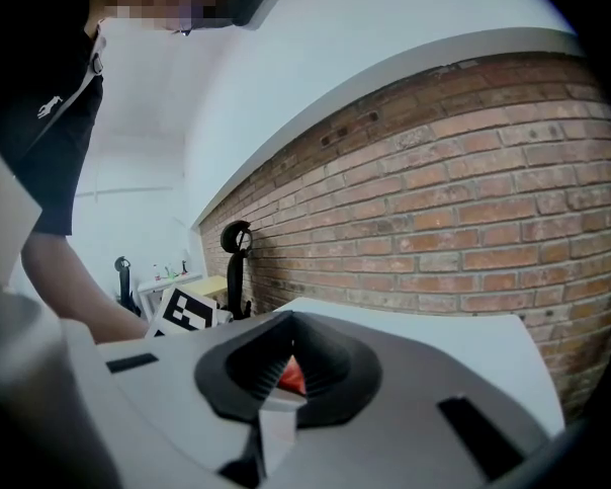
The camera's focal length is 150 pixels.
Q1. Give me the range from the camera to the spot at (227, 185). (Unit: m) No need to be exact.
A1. 0.84 m

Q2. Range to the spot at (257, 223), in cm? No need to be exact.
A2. 86 cm

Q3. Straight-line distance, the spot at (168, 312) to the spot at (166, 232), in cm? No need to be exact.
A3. 235 cm

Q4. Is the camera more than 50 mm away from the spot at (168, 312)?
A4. Yep

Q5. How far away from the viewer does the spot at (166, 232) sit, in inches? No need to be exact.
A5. 65 in

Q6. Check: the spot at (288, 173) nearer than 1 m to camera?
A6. Yep

